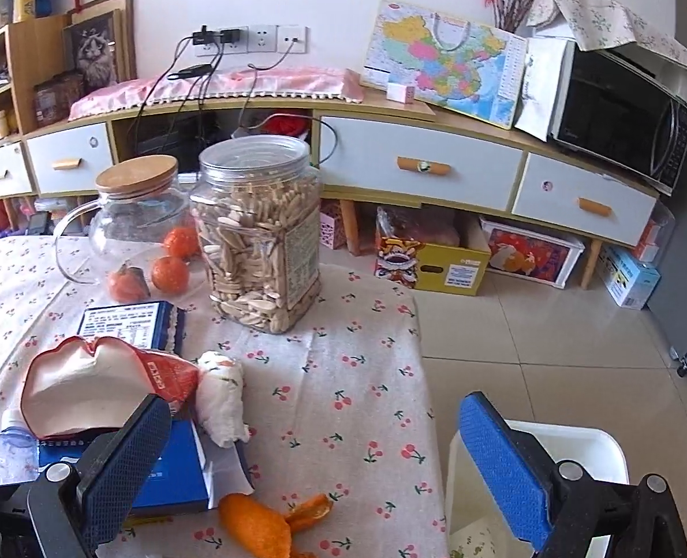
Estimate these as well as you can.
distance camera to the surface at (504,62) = 29.2 inches
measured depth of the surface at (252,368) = 10.7 inches
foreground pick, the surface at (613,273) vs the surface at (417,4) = The surface at (417,4)
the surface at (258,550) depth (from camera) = 5.9 inches
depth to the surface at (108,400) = 6.2 inches
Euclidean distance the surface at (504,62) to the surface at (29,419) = 42.5 inches
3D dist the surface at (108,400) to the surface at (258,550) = 4.7 inches
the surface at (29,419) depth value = 5.0 inches
